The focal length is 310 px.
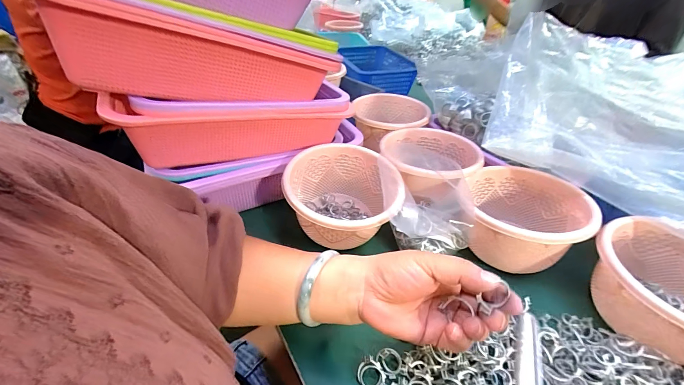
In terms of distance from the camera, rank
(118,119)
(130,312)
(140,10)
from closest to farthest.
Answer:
(130,312), (140,10), (118,119)

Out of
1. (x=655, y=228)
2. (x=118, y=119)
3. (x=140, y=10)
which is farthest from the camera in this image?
(x=655, y=228)

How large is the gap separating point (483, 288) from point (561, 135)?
9.92 inches

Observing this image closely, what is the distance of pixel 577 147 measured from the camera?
1.199 feet

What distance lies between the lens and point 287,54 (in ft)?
1.087

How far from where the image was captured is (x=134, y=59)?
0.285 meters

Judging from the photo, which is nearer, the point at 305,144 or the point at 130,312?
the point at 130,312

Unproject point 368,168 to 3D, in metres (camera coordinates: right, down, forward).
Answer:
(0.039, -0.035, 0.441)

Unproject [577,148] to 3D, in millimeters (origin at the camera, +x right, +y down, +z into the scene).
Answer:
(281, -53, 365)

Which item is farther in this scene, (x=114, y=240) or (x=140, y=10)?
(x=140, y=10)

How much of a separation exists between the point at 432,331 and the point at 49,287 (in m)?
0.241

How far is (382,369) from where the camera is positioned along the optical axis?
29.0 centimetres

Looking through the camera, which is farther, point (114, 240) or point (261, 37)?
point (261, 37)

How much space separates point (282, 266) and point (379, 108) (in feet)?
1.510

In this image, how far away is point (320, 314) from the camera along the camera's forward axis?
262mm

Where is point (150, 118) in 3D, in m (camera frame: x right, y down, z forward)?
(-0.194, -0.075, 0.310)

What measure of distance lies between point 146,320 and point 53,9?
263mm

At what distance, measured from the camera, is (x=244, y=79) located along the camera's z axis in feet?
1.122

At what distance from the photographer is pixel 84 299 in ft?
0.463

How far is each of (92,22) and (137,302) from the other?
24.1 cm

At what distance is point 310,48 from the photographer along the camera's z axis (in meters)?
0.339

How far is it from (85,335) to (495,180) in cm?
45.7

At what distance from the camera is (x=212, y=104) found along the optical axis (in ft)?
1.100
